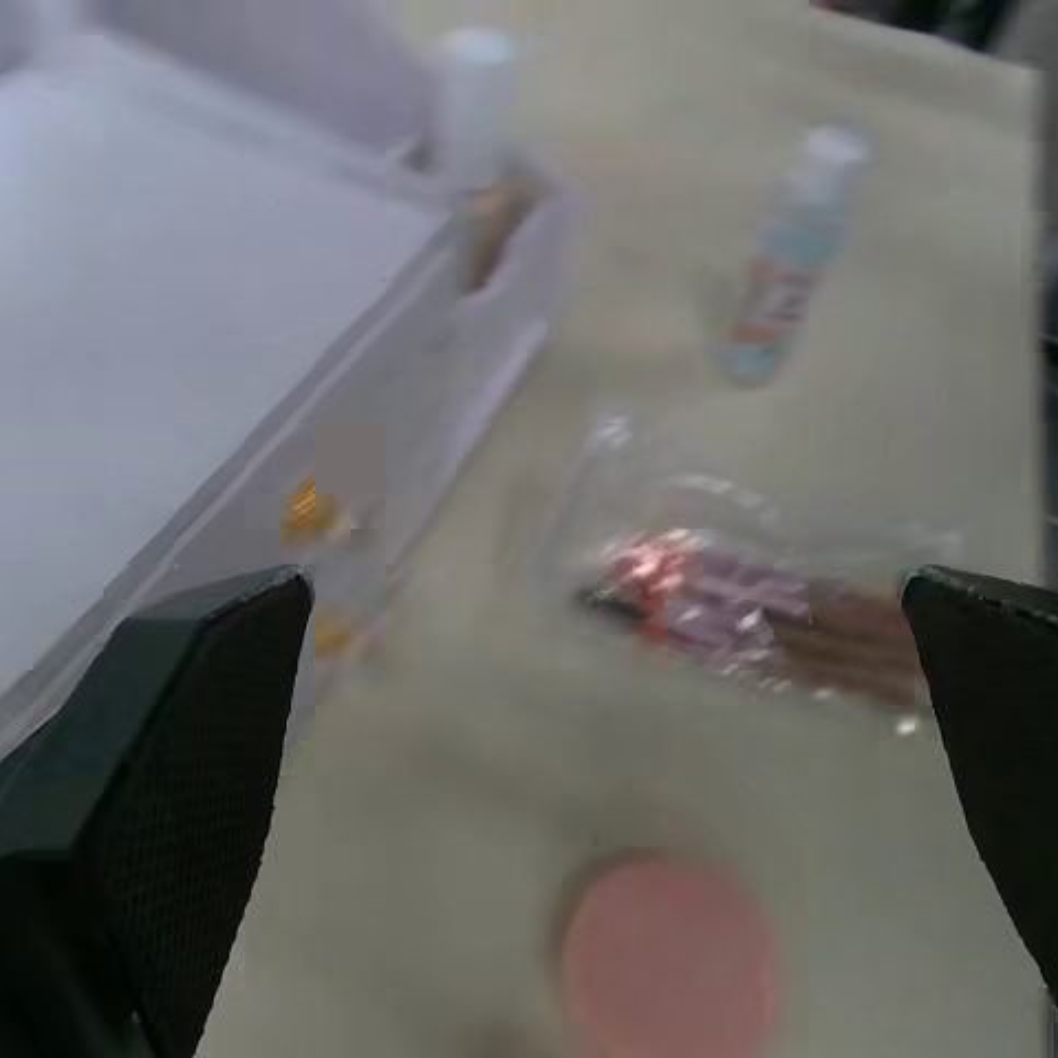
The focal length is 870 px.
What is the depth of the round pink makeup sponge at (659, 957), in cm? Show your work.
Physical span ≈ 5.4 cm
Endpoints: (560, 957), (770, 957)
Apparent span = 770 - 560 = 210 px
Distance from the camera = focal length × physical span / apparent span = 870 × 5.4 / 210 = 22.4 cm
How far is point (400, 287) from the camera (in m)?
0.21
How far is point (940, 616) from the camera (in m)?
0.10
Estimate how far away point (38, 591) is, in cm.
14.6
